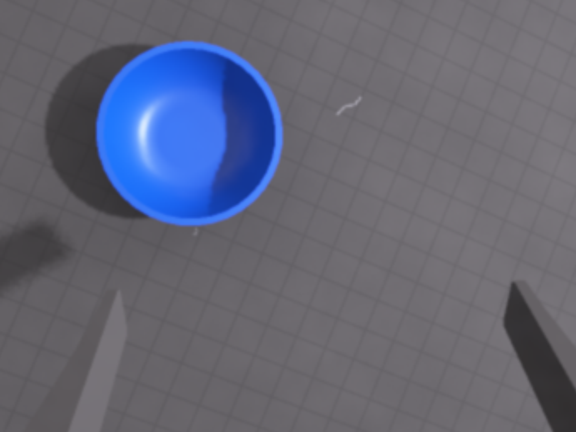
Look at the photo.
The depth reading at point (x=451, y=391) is 333 millimeters.
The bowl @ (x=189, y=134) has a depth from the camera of 299 millimeters.
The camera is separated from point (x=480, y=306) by 334 millimeters.
